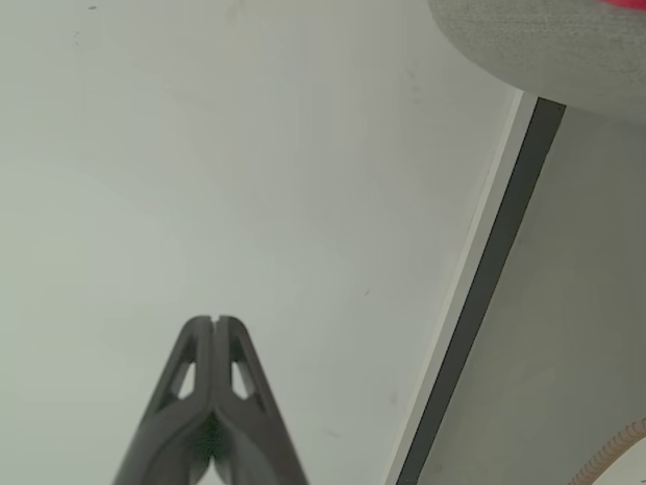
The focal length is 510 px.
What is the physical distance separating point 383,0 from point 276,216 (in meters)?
0.280

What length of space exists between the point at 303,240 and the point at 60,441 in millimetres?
520

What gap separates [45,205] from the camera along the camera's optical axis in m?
0.612

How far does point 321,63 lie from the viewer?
64.1 centimetres

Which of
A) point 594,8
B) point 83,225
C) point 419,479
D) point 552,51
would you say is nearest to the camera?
point 594,8

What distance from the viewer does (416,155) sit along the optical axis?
28.37 inches

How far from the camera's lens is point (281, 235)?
714 millimetres

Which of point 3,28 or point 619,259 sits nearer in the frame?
point 3,28

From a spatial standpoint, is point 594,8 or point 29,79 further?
point 29,79

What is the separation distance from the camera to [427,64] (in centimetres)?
67.7

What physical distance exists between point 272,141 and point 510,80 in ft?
1.071

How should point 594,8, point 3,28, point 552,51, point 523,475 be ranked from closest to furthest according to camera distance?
point 594,8, point 552,51, point 3,28, point 523,475

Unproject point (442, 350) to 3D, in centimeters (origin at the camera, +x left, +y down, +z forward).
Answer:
(-18.8, 17.5, 85.4)

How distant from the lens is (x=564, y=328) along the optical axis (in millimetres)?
701

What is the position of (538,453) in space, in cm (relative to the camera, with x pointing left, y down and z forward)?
(-28.4, 28.1, 71.1)

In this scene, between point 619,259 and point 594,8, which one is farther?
point 619,259

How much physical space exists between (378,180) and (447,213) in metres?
0.117

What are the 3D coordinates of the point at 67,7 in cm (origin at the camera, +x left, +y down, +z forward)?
(27.8, -25.9, 54.1)

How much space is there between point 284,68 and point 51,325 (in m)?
0.473

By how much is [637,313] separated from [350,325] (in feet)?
1.169

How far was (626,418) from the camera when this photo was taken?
0.596m

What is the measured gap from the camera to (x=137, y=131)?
0.611 meters

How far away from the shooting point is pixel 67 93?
57.2 cm
